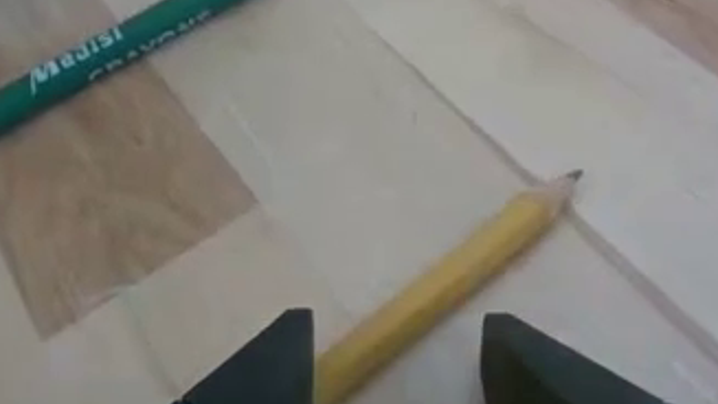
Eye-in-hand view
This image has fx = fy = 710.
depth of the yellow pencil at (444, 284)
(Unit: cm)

11.9 centimeters.

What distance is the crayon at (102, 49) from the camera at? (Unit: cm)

15.6 centimeters.

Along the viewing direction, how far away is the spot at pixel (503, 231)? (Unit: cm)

12.4 centimeters.

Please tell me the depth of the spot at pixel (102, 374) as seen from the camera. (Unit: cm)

12.0 centimeters.

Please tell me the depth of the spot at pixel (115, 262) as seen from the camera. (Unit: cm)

13.2 centimeters.

